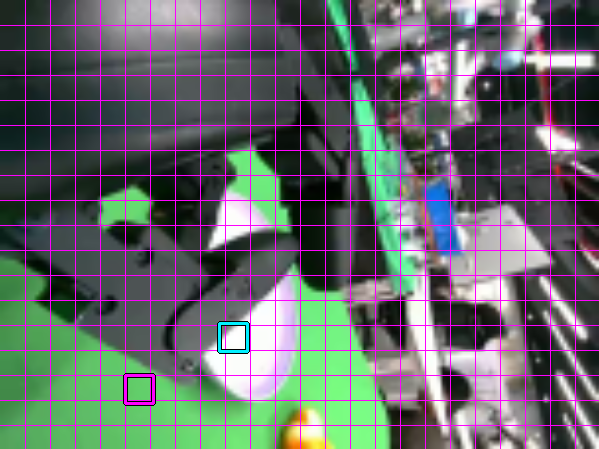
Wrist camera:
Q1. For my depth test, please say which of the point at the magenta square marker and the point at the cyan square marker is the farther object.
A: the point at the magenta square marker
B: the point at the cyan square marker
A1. B

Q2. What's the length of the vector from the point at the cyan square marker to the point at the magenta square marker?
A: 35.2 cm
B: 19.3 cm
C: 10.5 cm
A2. C

